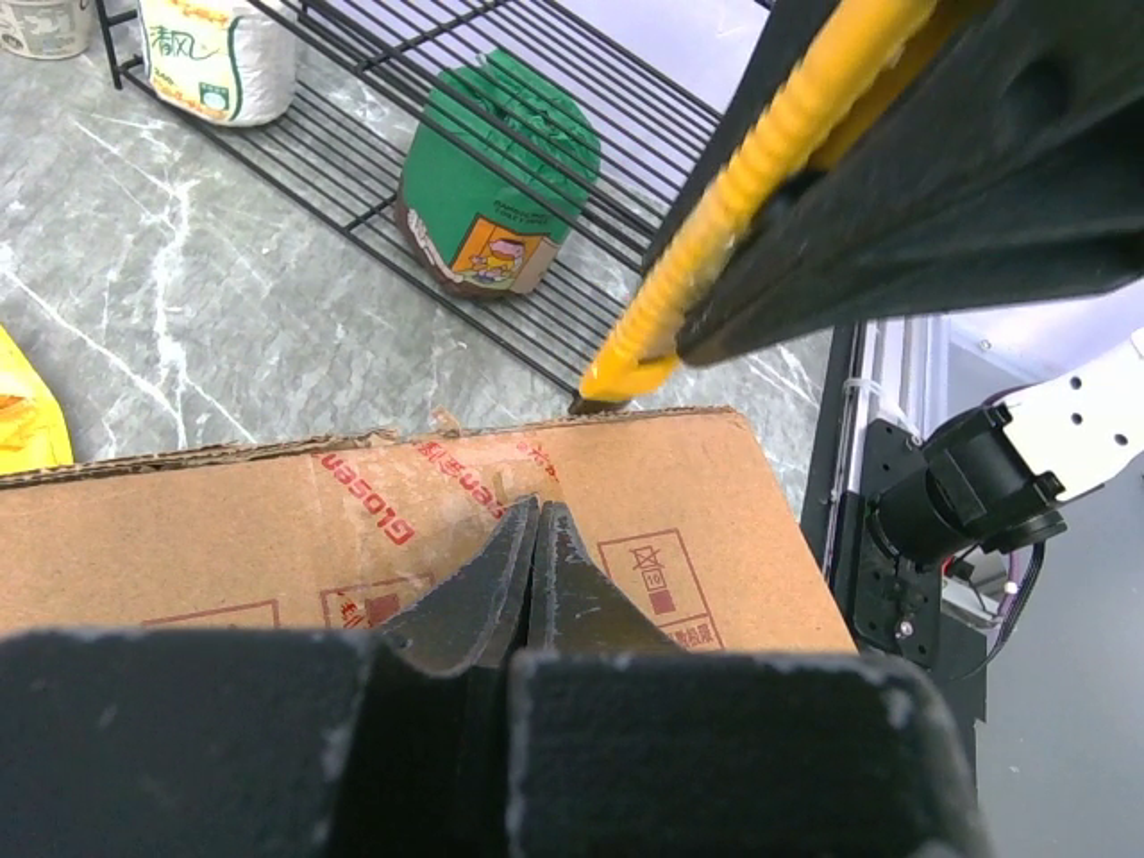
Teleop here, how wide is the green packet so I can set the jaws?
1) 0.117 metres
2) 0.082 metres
1
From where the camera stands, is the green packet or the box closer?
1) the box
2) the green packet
1
